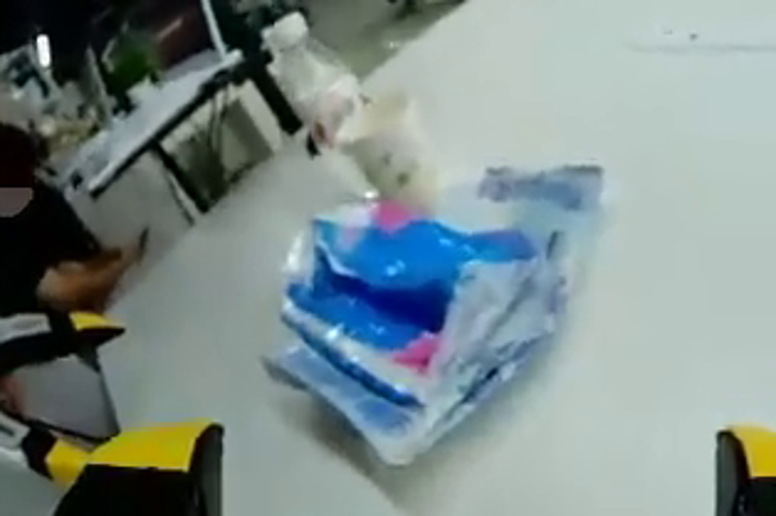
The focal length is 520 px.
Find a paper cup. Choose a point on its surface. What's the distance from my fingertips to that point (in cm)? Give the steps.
Where the fingertips would meet: at (503, 396), depth ≈ 12.8 cm
Paper cup: at (379, 137), depth ≈ 37.8 cm
Ahead = object depth - fingertip depth = 37.8 - 12.8 = 25.0 cm
Right of the fingertips ≈ -7.0 cm
Down from the fingertips ≈ -9.0 cm
Distance = √(ahead² + right² + down²) = √(25.0² + (-7.0)² + (-9.0)²) = 27.5 cm
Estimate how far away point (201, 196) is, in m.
1.645
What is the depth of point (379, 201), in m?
0.471
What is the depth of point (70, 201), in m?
1.510
